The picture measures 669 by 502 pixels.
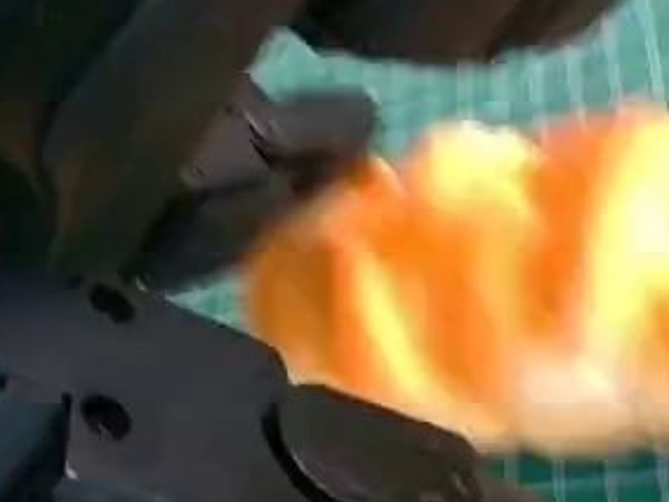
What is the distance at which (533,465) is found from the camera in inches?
7.20

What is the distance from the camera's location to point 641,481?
0.172m

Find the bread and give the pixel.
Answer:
(566, 295)

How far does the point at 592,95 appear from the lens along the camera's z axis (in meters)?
0.232

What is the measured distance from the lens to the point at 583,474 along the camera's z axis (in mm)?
178

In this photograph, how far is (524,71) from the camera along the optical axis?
9.77 inches
